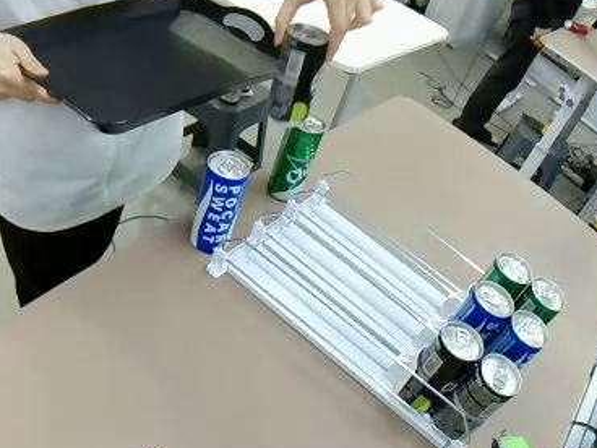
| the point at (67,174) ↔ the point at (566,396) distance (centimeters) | 81.3 |
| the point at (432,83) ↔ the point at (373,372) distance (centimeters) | 306.5 |
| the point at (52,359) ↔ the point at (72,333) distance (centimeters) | 4.0 |
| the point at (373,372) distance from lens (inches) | 26.9 |
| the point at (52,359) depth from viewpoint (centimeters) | 57.6 |
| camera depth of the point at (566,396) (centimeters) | 76.2 |
